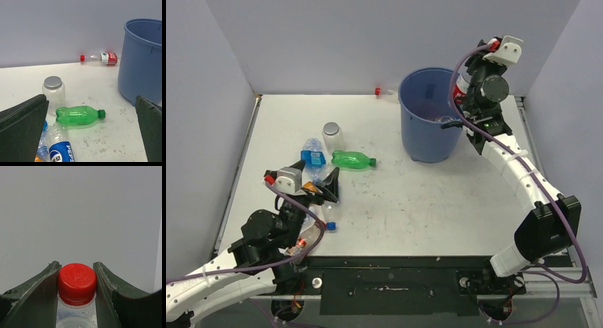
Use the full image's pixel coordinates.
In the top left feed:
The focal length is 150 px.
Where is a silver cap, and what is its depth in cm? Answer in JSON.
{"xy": [53, 82], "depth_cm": 45.8}
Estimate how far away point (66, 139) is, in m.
0.408
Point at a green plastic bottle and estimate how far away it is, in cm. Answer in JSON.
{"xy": [78, 116], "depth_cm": 46.7}
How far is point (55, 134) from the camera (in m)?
0.410
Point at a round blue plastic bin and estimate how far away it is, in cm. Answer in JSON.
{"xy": [153, 65], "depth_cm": 43.8}
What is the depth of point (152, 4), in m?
0.703
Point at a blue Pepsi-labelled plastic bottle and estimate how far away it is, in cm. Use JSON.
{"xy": [59, 148], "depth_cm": 37.4}
